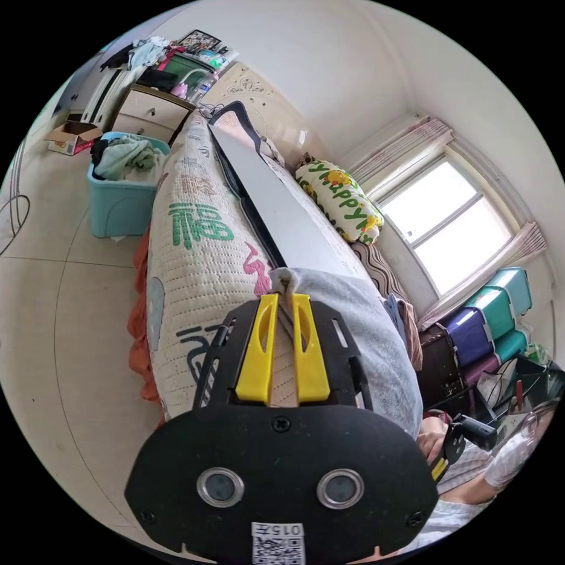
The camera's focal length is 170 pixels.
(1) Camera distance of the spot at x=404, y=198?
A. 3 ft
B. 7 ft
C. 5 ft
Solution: B
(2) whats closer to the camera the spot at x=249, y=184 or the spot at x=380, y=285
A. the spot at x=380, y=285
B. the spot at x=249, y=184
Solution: B
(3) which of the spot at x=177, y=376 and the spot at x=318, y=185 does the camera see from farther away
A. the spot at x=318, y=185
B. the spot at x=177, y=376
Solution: A
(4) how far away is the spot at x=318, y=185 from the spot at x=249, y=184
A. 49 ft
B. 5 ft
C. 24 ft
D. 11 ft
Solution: B
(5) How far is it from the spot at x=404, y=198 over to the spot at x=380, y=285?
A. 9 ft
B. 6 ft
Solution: B
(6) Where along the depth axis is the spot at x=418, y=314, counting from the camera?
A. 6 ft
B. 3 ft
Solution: A
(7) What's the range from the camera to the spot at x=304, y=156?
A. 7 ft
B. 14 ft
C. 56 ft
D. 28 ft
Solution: A
